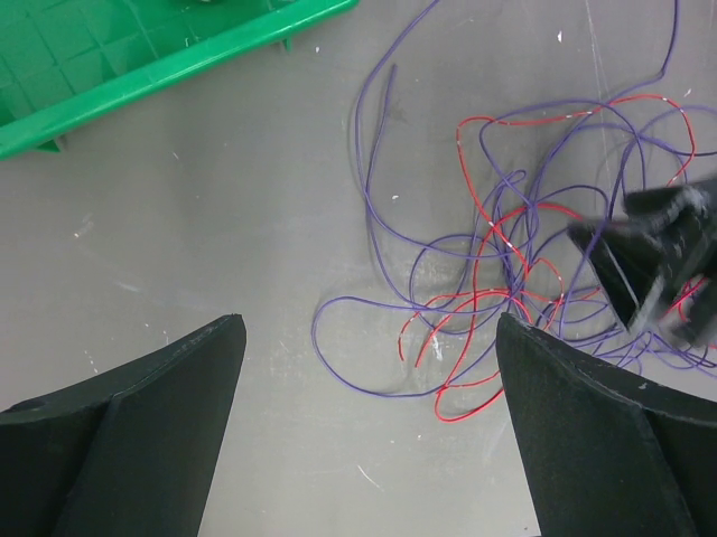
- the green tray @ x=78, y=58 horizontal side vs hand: left
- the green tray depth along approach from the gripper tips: 18 centimetres
